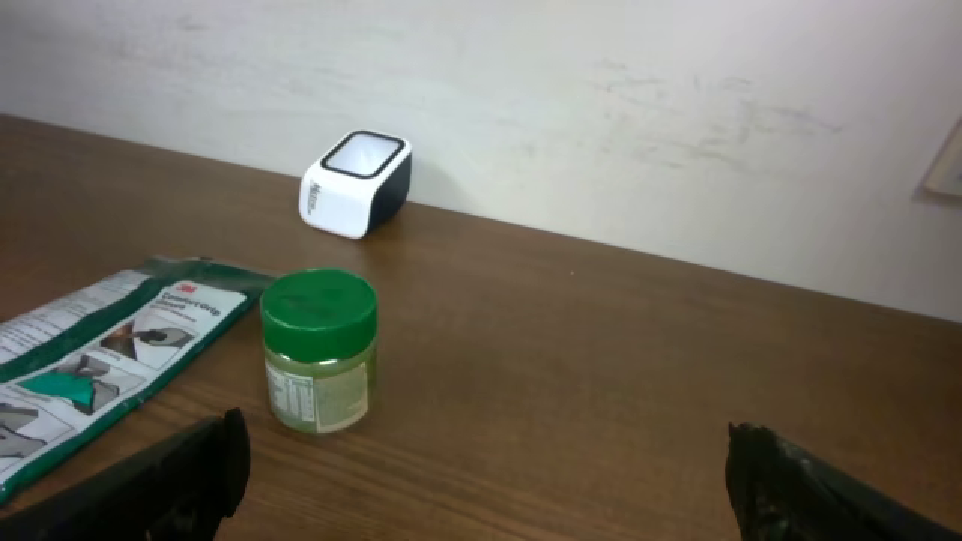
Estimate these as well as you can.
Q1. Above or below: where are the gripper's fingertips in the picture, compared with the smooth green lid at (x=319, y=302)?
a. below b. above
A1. a

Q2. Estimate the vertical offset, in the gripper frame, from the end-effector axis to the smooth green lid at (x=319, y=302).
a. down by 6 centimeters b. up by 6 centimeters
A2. a

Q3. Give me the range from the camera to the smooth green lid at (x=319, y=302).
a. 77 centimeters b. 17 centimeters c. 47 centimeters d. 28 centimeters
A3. d

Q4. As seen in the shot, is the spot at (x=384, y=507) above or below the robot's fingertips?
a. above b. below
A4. b

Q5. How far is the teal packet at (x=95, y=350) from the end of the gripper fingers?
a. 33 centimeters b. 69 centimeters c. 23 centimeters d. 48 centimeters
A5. a

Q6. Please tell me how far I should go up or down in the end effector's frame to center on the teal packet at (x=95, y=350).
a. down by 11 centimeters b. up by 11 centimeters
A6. a

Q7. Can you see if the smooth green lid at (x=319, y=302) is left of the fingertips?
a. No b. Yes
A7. b

